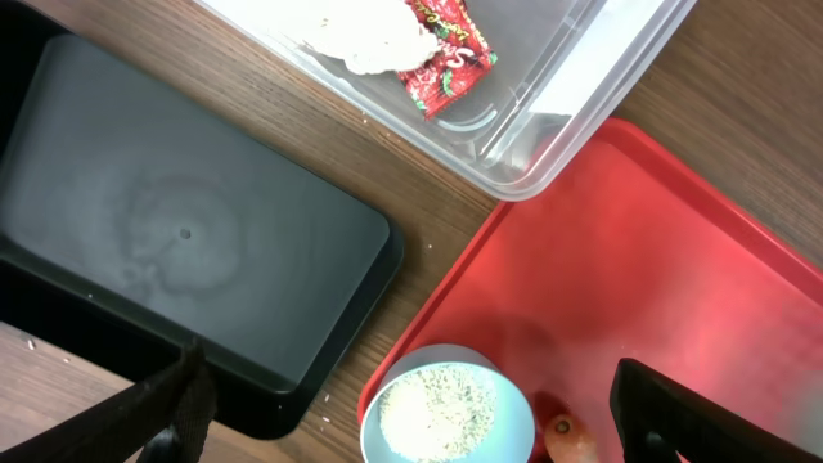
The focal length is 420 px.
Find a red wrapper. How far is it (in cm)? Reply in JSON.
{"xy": [439, 82], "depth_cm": 25.6}
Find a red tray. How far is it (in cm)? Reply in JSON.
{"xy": [624, 268], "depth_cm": 31.0}
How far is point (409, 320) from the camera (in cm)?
31.5
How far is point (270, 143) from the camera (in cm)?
28.1
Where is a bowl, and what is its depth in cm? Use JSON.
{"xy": [507, 444], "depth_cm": 31.4}
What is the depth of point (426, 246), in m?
0.302
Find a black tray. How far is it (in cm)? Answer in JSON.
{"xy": [178, 238], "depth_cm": 29.3}
